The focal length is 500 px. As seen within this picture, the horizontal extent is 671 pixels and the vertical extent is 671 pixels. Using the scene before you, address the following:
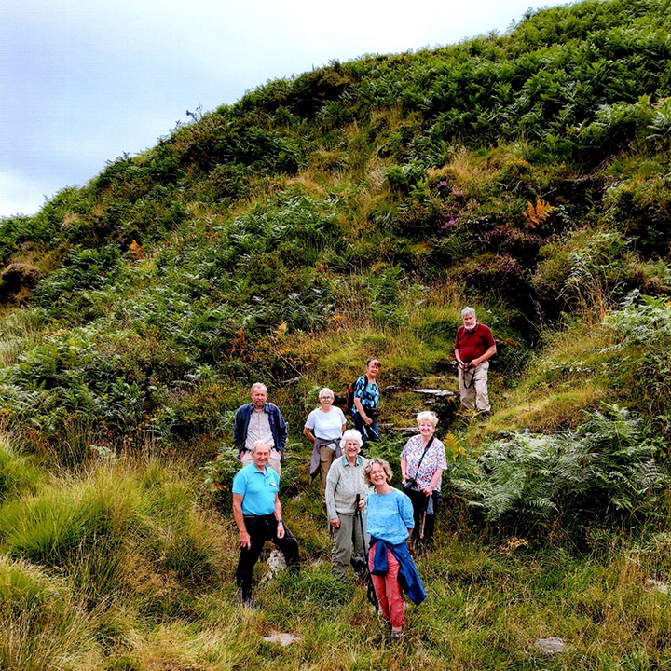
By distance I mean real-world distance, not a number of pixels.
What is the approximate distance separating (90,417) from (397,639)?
543 centimetres

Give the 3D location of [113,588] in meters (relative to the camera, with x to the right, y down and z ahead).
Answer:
(-2.05, 2.34, 4.61)

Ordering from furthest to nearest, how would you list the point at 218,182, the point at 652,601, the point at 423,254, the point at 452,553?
the point at 218,182 → the point at 423,254 → the point at 452,553 → the point at 652,601

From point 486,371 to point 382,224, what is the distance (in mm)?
5919

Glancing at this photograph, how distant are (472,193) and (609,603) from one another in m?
9.42

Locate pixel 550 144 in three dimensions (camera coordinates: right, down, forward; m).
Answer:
(5.03, -4.47, 11.69)

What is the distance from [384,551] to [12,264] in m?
17.7

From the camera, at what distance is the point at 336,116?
18438 millimetres

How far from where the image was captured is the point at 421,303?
9844mm

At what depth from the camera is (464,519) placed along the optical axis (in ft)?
19.4

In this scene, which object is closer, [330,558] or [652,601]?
[652,601]

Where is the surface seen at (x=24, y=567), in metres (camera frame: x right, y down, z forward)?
(-2.73, 2.03, 4.38)

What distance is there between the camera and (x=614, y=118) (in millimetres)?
10750

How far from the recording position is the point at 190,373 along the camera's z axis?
9016 millimetres

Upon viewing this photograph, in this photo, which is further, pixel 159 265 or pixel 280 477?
pixel 159 265

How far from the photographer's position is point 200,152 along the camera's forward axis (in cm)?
1917

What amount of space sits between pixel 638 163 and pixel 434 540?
8710mm

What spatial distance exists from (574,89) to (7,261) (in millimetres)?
19058

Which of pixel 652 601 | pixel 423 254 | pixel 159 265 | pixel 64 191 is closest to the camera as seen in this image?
pixel 652 601

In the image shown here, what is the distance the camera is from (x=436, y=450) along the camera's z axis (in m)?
5.62

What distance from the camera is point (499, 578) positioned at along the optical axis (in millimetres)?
5059

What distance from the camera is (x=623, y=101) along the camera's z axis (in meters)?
11.5

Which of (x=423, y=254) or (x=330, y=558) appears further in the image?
(x=423, y=254)
